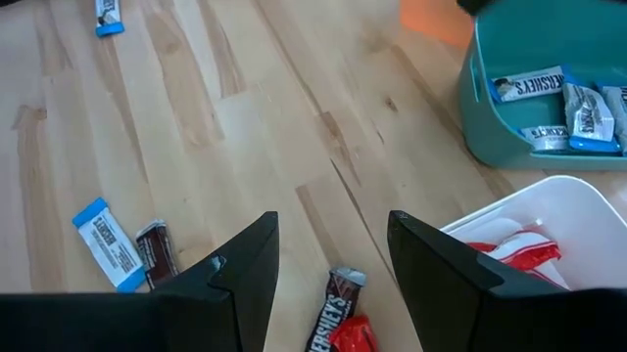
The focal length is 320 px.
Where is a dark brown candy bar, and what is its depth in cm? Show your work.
Location: (153, 240)
Edge pixels: (141, 258), (170, 250)
Size in pixels = √((170 − 141)² + (258 − 250)²) = 30 px
Physical size ≈ 2.6 cm
Depth = focal length × physical size / size in pixels = 320 × 2.6 / 30 = 27.7 cm
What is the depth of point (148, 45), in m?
0.38
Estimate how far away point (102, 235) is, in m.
0.29
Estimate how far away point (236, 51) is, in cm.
37.2
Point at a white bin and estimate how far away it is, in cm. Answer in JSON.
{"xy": [584, 225], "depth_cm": 22.1}
